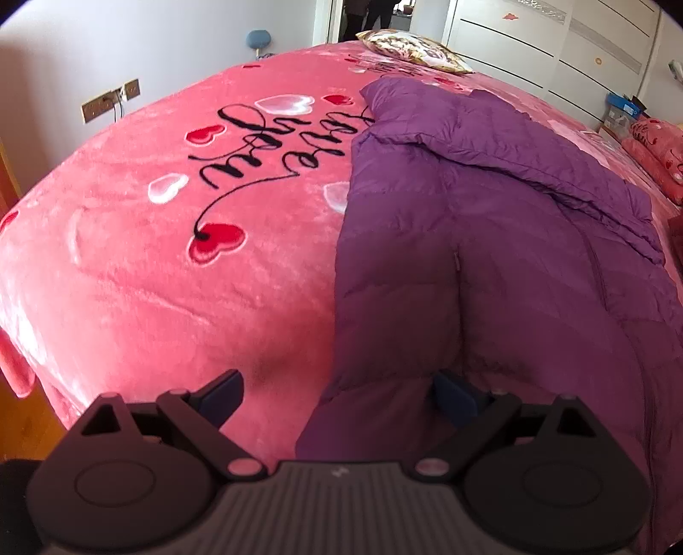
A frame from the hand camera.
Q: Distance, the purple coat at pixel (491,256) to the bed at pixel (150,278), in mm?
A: 226 mm
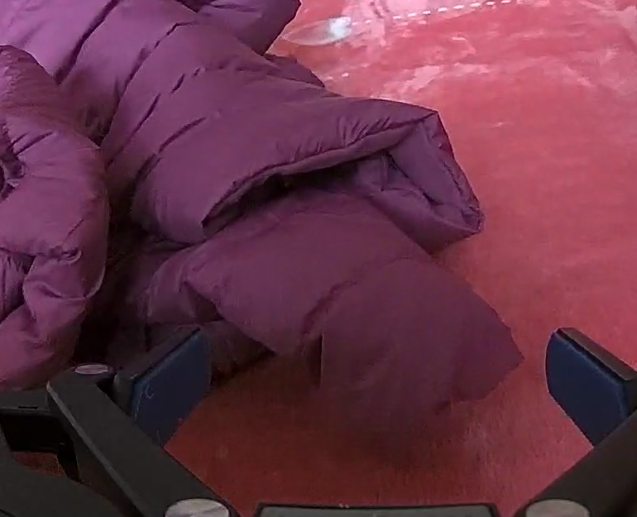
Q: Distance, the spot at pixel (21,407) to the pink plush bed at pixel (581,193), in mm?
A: 288 mm
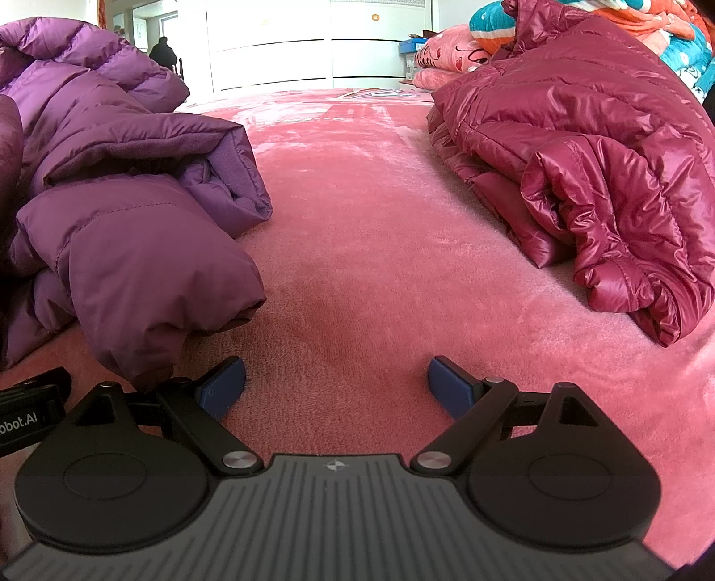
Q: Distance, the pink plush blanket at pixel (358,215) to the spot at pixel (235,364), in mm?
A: 204 mm
